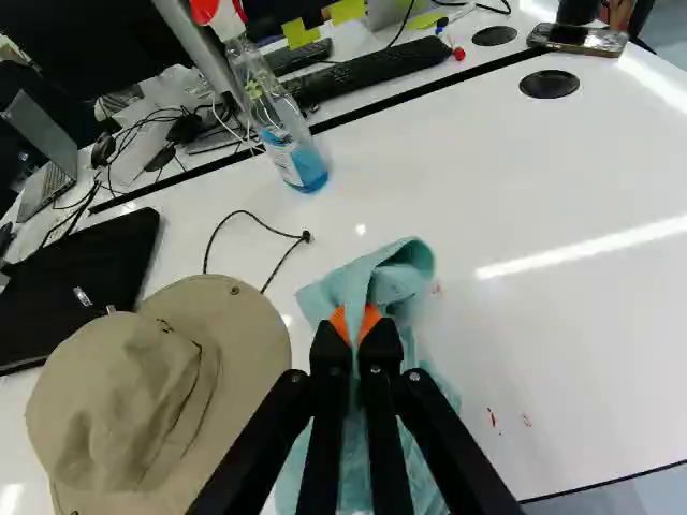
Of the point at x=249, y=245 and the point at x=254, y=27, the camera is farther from the point at x=254, y=27.
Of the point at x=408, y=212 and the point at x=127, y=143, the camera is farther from the point at x=127, y=143.
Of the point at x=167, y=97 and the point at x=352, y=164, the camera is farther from the point at x=167, y=97.
